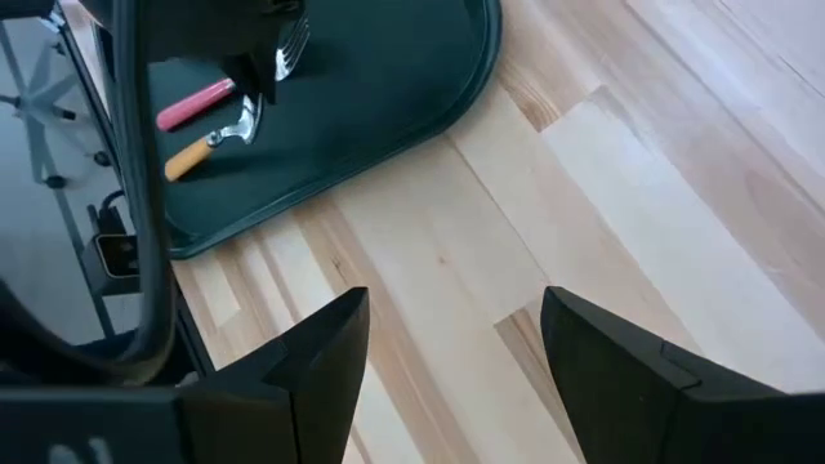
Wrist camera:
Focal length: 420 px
Operator: Report fingertip-to-orange handle @ (196, 152) range.
A) 16.4 cm B) 31.8 cm
Robot: B
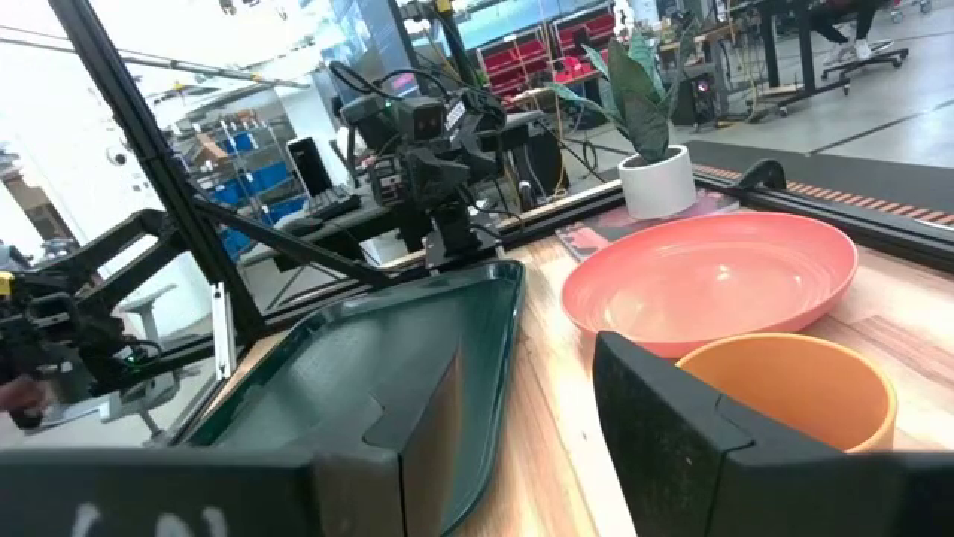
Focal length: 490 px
Operator: Report fingertip-to-orange-yellow cup range.
A) 16.8 cm B) 10.5 cm C) 6.5 cm
Robot: A
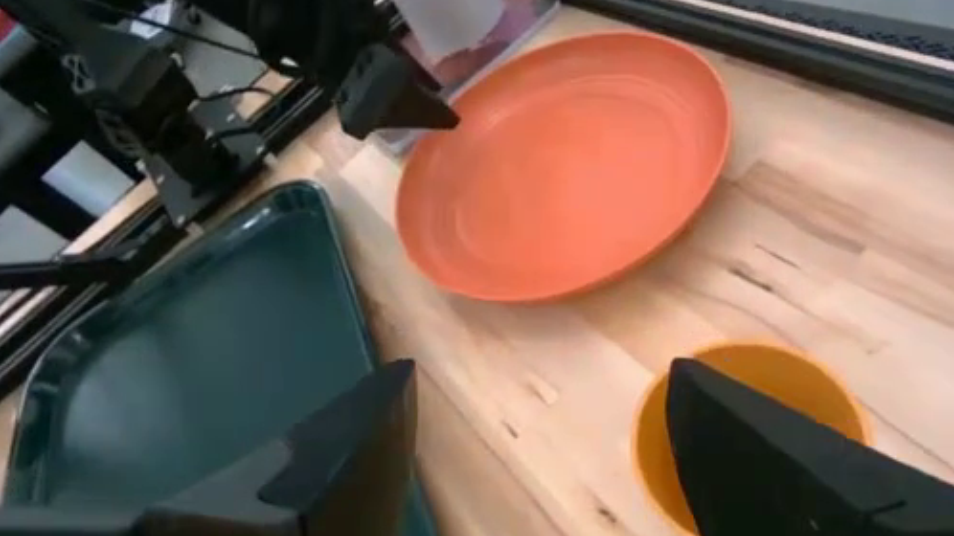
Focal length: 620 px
Operator: Report fingertip-to-orange-yellow cup range.
A) 16.1 cm B) 9.1 cm
Robot: A
